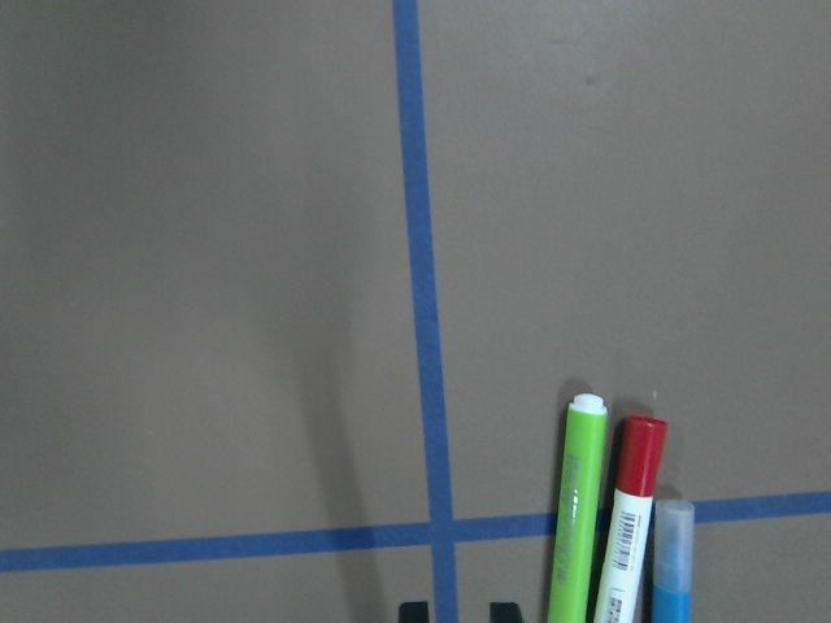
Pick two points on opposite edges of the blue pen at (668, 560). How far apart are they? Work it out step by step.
True size ≈ 1.5 cm
Edges: (653, 560), (692, 562)
Apparent size = √((692 − 653)² + (562 − 560)²) = 39 px
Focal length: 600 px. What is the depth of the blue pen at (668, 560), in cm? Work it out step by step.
Distance = focal length × true size ÷ apparent size = 600 × 1.5 ÷ 39 = 23.1 cm
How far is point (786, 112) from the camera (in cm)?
25.1
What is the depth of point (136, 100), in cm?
24.3
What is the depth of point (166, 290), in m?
0.25
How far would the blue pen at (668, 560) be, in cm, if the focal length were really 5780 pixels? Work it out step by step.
Distance = focal length × true size ÷ apparent size = 5780 × 1.5 ÷ 39 = 222.3 cm
